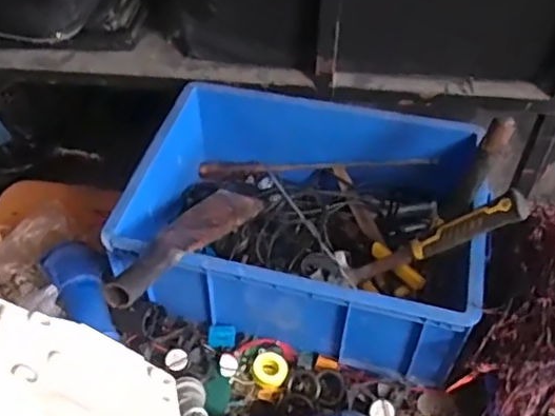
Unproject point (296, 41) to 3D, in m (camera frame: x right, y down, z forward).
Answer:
(0.030, -0.270, 1.011)

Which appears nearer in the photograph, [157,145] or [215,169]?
[157,145]

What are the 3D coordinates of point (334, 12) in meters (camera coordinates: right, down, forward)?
(0.084, -0.292, 0.930)

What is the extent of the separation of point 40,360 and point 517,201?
66.1 cm

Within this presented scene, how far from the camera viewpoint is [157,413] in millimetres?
235

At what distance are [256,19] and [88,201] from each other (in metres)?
0.418

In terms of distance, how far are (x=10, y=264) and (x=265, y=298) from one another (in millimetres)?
418

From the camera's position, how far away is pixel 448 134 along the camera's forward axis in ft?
3.230

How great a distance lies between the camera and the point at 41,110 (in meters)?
1.862

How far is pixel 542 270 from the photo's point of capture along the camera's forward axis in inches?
29.57

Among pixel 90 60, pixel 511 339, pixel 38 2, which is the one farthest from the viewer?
pixel 90 60

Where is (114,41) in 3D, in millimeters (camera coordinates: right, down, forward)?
(-274, -279, 1030)

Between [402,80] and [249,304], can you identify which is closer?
[249,304]

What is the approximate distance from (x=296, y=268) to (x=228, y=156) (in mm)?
322

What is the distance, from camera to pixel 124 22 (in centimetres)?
103.3

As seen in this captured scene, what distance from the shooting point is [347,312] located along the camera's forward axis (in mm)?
788

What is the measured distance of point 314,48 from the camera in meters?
0.989

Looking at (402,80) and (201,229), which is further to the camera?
(402,80)

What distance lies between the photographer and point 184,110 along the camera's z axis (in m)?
0.978

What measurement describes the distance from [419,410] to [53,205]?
67.4cm

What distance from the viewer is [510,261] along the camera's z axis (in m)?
0.773

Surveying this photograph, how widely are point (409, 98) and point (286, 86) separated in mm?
201

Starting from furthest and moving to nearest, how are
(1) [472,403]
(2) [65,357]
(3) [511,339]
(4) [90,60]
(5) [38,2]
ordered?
(4) [90,60]
(5) [38,2]
(1) [472,403]
(3) [511,339]
(2) [65,357]
